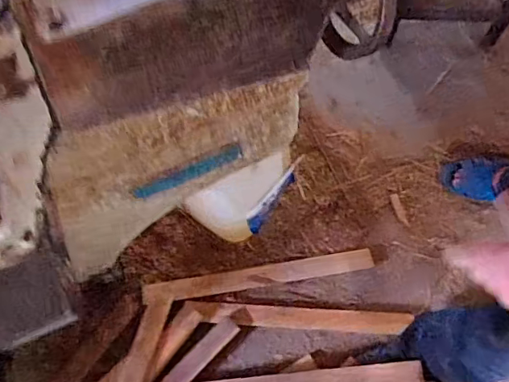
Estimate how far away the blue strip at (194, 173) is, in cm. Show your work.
Edges: (136, 197), (241, 148)
Physical span ≈ 15.7 cm
Apparent span = √((241 - 136)² + (197 - 148)²) = 116 px
Focal length ≈ 490 px
Distance = focal length × physical span / apparent span = 490 × 15.7 / 116 = 66.3 cm
